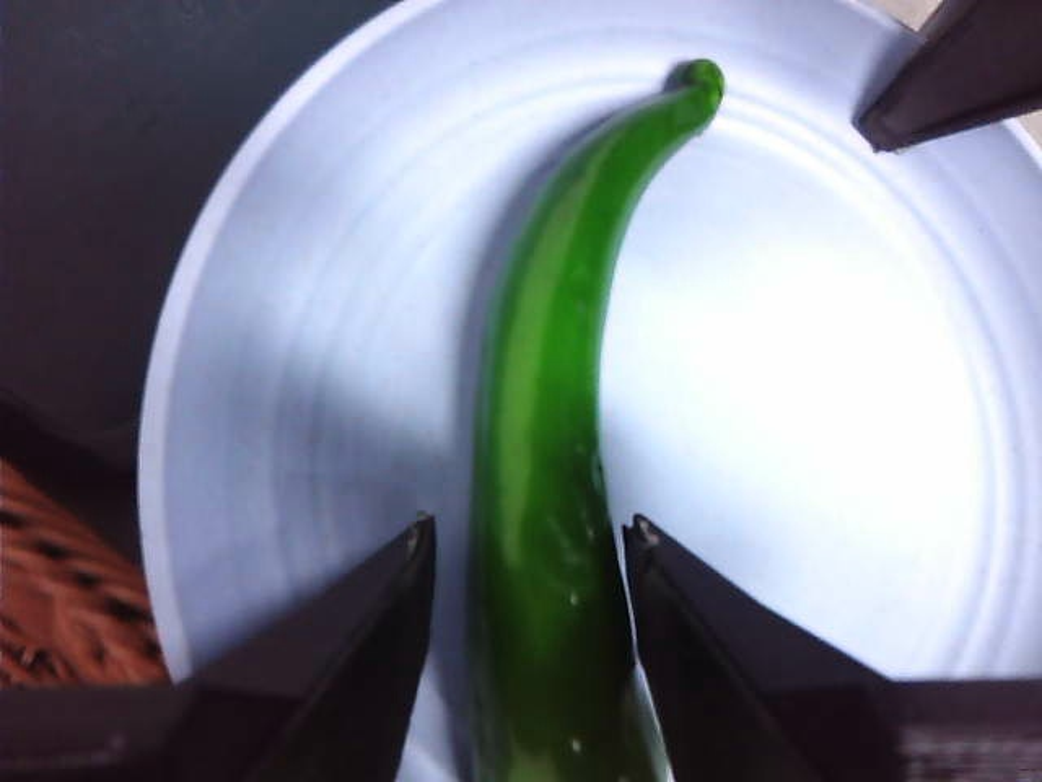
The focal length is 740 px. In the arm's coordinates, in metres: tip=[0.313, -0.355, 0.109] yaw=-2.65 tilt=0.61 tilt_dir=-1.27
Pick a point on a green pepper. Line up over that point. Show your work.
Green pepper: pixel (559, 716)
Going straight down, the gripper lands at: (532, 541)
Gap right in the picture ~ 0.003 m
Gap up in the picture ~ -0.028 m
Picture right, in the arm's axes = (cos(yaw), sin(yaw)) = (cos(-2.65), sin(-2.65)) = (-0.882, -0.472)
Picture up, in the arm's axes = (-sin(yaw), cos(yaw)) = (0.472, -0.882)
Move = gap right * picture right + gap up * picture up = 0.003 * (-0.882, -0.472) + (-0.028) * (0.472, -0.882) = (-0.016, 0.023) m
New position = tip + move = (0.313, -0.355) + (-0.016, 0.023) = (0.297, -0.332) m
Length of the move = sqrt((-0.016)**2 + 0.023**2) = 0.028 m
Lined up to begin with (within 0.02 m)? 0.028 >= 0.02, so no
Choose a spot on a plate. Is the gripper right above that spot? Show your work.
Plate: pixel (823, 378)
Going straight down, the gripper lands at: (532, 541)
Gap right in the picture ~ 0.077 m
Gap up in the picture ~ 0.040 m
Picture right, in the arm's axes = (cos(yaw), sin(yaw)) = (cos(-2.65), sin(-2.65)) = (-0.882, -0.472)
Picture up, in the arm's axes = (-sin(yaw), cos(yaw)) = (0.472, -0.882)
Move = gap right * picture right + gap up * picture up = 0.077 * (-0.882, -0.472) + 0.040 * (0.472, -0.882) = (-0.049, -0.072) m
New position = tip + move = (0.313, -0.355) + (-0.049, -0.072) = (0.264, -0.427) m
Length of the move = sqrt((-0.049)**2 + (-0.072)**2) = 0.087 m
Lined up (within 0.02 m)? 0.087 >= 0.02, so no
